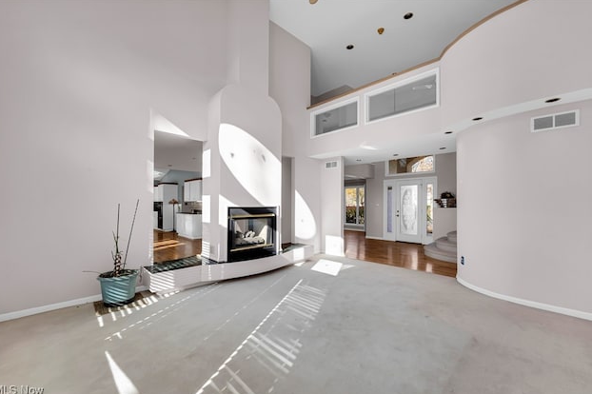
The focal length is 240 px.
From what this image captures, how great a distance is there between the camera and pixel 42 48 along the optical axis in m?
2.89

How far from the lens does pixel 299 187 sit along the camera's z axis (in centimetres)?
601

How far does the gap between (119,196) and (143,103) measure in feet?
4.67

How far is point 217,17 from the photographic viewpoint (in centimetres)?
447

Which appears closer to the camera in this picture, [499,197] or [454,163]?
[499,197]

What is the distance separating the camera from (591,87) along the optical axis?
2.56 metres

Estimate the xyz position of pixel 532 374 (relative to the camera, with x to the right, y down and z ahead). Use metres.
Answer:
(1.80, 1.35, 1.86)

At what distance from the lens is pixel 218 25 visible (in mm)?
4489

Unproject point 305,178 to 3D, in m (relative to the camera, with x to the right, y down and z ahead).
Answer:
(0.23, -0.46, 6.10)

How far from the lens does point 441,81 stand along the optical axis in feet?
12.9

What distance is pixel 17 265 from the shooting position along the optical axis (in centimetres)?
272

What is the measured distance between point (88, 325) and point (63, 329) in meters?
0.21

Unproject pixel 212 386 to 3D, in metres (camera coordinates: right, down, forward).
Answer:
(-0.58, 1.32, 1.69)

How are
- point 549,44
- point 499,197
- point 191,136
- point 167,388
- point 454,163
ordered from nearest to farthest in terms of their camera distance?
point 167,388 → point 549,44 → point 499,197 → point 191,136 → point 454,163

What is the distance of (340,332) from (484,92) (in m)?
3.48

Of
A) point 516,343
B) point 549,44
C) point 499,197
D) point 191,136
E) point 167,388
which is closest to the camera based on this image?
point 167,388

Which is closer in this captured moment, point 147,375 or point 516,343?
point 147,375

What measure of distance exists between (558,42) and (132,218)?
561cm

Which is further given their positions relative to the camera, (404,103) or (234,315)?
(404,103)

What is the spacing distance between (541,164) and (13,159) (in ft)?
20.4

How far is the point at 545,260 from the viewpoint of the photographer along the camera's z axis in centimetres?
303

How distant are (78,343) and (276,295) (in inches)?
81.9

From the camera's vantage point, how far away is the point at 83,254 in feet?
10.2
